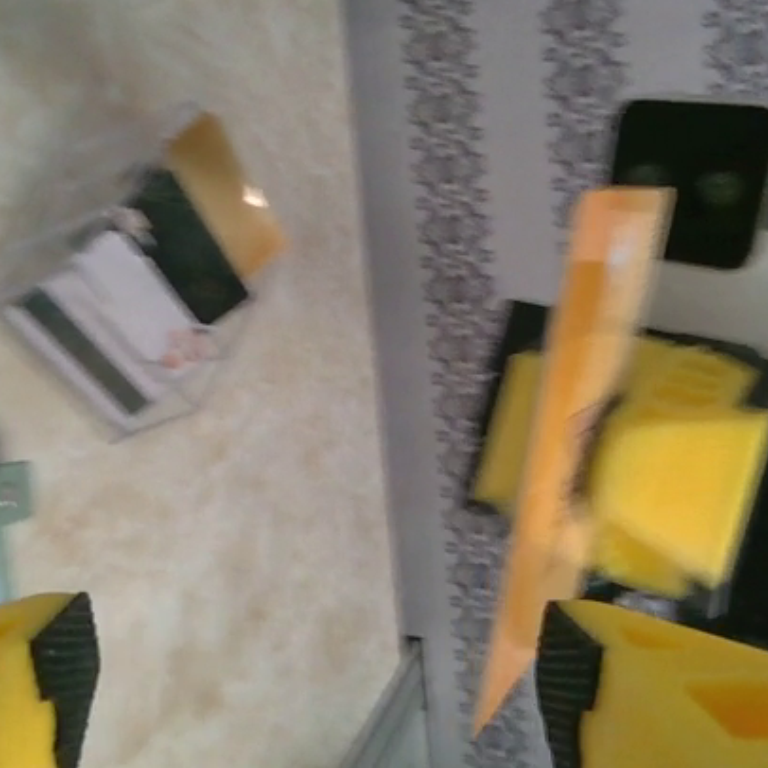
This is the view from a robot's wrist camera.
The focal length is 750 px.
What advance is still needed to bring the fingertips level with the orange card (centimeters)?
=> 3.3 centimeters
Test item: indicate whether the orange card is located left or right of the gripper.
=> right
